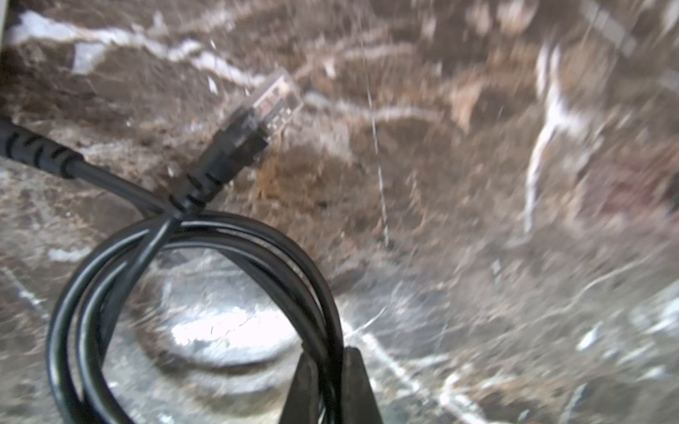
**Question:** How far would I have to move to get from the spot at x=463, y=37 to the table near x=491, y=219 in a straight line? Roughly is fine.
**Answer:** 7 cm.

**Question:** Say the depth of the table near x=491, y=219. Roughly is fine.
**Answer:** 12 cm.

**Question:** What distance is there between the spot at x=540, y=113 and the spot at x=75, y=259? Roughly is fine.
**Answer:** 19 cm.

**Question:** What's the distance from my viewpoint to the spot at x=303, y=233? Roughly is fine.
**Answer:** 11 cm.

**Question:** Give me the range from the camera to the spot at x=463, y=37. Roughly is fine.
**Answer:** 10 cm.

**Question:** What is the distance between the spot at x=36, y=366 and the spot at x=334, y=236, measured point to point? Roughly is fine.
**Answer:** 13 cm.

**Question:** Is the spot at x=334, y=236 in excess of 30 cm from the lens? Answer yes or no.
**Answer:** No.

